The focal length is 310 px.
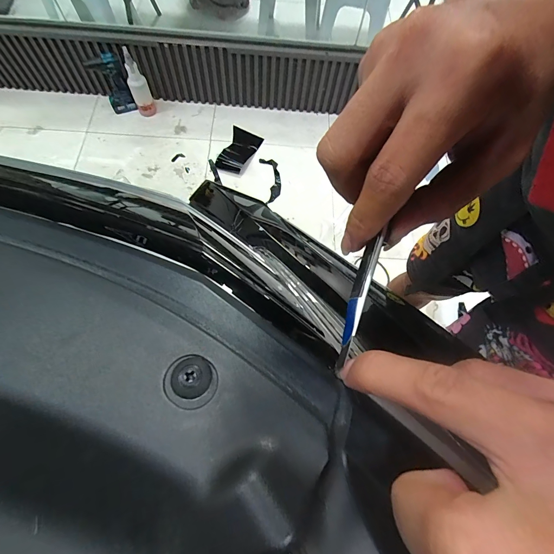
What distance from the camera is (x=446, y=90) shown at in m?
0.110

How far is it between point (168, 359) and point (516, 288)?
0.465m

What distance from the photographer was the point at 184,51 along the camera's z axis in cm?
136.6

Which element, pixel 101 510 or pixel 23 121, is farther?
pixel 23 121

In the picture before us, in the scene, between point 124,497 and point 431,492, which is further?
point 124,497

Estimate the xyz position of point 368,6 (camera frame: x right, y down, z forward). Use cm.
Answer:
(38.5, -114.0, 130.5)

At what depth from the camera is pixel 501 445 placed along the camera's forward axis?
0.326 feet

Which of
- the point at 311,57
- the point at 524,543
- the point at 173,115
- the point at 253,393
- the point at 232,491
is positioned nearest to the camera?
the point at 524,543

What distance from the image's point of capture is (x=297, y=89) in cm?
151.6

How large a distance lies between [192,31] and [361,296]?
65.39 inches

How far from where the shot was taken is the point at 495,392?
10.5 cm

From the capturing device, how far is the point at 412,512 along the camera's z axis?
0.087m

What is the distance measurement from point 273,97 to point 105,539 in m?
1.754

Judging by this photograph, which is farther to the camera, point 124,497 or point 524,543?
point 124,497

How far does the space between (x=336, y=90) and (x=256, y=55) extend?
419mm

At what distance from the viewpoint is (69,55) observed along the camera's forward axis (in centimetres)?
141.0

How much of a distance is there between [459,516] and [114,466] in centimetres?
12.2

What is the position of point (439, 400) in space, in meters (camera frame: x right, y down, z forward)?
(0.056, 0.043, 0.107)

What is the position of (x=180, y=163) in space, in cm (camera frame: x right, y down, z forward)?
(-45.7, -53.4, 146.3)

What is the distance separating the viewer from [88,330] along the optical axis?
0.144 metres

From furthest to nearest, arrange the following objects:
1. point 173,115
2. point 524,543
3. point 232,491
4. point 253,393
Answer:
point 173,115 → point 253,393 → point 232,491 → point 524,543

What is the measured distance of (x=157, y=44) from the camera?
53.36 inches

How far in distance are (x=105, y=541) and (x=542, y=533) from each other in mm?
146
